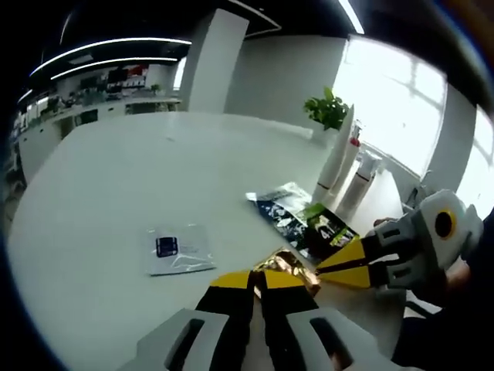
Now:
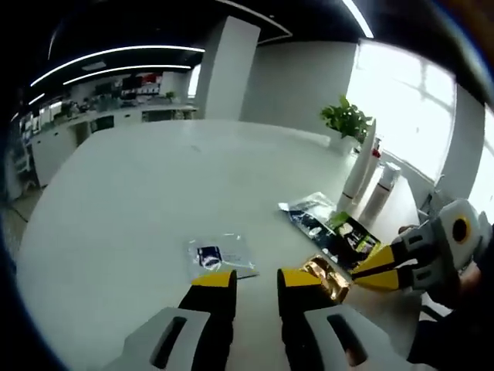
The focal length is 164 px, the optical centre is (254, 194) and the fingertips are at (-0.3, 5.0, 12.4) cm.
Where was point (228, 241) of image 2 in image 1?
[187, 232]
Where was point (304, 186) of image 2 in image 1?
[278, 177]
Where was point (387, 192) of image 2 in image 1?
[366, 183]
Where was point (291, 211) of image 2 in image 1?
[259, 201]
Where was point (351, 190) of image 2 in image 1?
[327, 180]
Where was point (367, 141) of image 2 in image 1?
[344, 128]
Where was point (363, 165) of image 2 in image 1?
[340, 153]
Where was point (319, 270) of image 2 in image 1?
[285, 265]
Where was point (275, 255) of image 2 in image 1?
[239, 248]
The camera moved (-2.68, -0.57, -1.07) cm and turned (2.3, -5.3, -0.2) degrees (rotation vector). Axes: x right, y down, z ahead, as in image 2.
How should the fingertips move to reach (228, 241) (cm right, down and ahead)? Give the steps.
Match in image 1: (187, 232)
Lens distortion: too large to triangulate
Depth by eye ~ 17.8 cm
Right of the camera = (x - centre x) * depth / focal length = (228 - 254) * 17.8 / 164 = -2.8 cm
Down from the camera = (y - centre y) * depth / focal length = (241 - 194) * 17.8 / 164 = 5.1 cm
Offset = (right, down, depth) - fingertips = (-2.8, 5.1, 17.8) - (-0.3, 5.0, 12.4) = (-2.5, 0.1, 5.4) cm
Between the fingers? no
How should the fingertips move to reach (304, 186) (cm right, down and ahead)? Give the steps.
Match in image 1: (278, 177)
Lens distortion: too large to triangulate
Depth by eye ~ 34.5 cm
Right of the camera ~ 10.8 cm
Down from the camera ~ -1.8 cm
Offset = (right, down, depth) - fingertips = (10.8, -1.8, 34.5) - (-0.3, 5.0, 12.4) = (11.1, -6.8, 22.1) cm
Between the fingers? no
